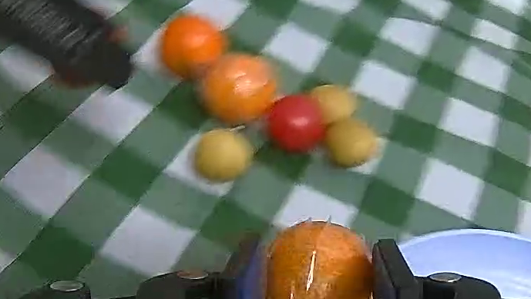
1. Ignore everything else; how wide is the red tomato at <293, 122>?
3.0 cm
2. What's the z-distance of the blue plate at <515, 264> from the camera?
27.2 cm
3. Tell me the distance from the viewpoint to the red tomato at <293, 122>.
30.7 cm
